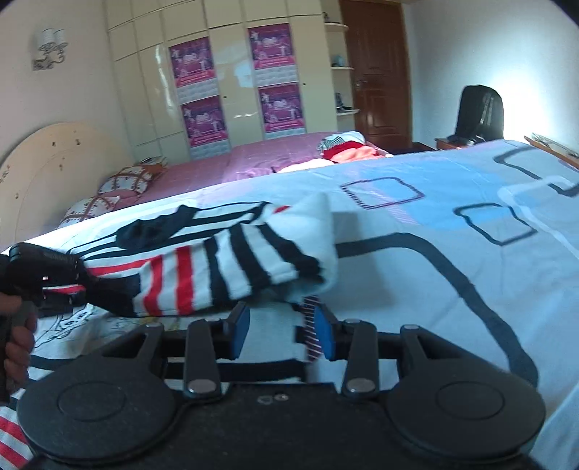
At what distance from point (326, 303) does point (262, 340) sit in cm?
7.2

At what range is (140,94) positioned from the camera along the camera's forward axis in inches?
82.10

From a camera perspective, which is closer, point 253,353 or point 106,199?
point 253,353

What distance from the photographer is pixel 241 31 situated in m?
1.910

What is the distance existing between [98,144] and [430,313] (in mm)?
2358

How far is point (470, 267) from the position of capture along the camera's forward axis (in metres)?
0.250

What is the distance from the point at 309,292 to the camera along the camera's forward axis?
0.254 metres

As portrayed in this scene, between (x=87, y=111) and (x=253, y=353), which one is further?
(x=87, y=111)

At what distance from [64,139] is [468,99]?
11.062 ft

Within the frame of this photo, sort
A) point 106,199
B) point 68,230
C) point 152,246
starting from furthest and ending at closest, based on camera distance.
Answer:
1. point 106,199
2. point 68,230
3. point 152,246

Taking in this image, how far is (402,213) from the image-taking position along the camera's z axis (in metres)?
0.363

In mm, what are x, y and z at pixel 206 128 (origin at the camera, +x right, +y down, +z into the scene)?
(-770, -1178, 2419)

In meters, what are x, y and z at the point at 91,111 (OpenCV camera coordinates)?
(-1.608, -1.136, 1.613)

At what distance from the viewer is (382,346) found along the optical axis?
0.085m

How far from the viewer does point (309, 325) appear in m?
0.231

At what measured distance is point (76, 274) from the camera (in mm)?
208

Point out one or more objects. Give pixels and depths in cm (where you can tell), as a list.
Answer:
- poster-covered wardrobe (235, 80): 219.1 cm
- light blue bedsheet (452, 224): 31.9 cm
- pink bed (253, 159): 158.3 cm
- black chair (478, 112): 178.6 cm
- striped tag (311, 325)
- brown door (373, 72): 269.6 cm

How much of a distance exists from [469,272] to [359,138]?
1477 millimetres
